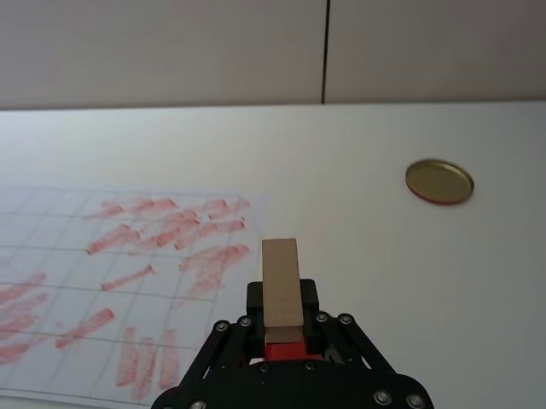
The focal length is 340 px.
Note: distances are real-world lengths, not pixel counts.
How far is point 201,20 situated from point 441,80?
1.018ft

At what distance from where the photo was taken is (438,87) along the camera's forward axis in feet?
1.443

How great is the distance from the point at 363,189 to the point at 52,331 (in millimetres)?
307

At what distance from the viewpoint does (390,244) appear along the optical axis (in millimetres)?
307

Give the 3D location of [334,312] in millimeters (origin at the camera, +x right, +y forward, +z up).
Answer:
(50, 266, -85)

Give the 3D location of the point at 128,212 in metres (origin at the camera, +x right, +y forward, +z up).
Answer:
(-0.147, 0.344, -0.008)

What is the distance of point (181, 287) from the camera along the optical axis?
11.20 inches

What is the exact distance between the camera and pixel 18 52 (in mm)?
431

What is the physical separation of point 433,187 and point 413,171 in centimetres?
2.7

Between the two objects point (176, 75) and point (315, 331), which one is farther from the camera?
point (176, 75)

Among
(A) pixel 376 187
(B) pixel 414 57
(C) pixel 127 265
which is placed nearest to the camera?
(C) pixel 127 265

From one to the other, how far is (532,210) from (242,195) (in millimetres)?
288

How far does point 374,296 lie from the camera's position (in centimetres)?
27.3

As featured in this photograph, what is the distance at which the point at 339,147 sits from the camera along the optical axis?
1.309ft

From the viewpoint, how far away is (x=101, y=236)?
324 mm

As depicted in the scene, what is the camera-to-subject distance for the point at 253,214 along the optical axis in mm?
337

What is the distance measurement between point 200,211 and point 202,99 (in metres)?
0.202

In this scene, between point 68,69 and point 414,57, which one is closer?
point 414,57

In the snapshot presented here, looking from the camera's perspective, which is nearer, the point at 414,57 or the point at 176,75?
the point at 414,57

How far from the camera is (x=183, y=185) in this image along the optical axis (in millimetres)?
367

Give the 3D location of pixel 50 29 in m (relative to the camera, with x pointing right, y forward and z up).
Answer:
(-0.271, 0.408, 0.215)

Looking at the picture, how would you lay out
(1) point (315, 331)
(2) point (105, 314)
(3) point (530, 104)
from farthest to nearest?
(3) point (530, 104) → (2) point (105, 314) → (1) point (315, 331)

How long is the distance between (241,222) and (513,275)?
24.2cm
